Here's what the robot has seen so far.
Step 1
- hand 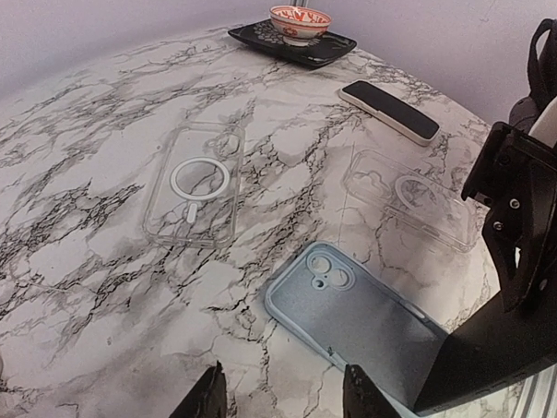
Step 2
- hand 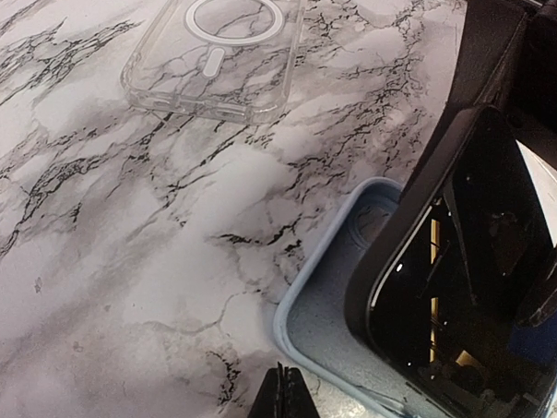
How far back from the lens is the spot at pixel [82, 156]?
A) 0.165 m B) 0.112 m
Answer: B
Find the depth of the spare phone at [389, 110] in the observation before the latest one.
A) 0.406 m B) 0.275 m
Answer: A
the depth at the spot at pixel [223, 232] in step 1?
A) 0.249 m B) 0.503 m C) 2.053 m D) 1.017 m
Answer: A
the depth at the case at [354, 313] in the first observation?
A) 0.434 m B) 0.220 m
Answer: B
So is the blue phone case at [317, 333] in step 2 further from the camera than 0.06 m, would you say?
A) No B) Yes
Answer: B
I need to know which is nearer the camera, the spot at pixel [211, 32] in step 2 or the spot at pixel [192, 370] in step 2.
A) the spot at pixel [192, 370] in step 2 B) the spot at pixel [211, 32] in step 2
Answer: A
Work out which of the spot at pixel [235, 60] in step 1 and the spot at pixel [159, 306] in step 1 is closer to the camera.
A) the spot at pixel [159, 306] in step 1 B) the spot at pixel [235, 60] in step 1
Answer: A
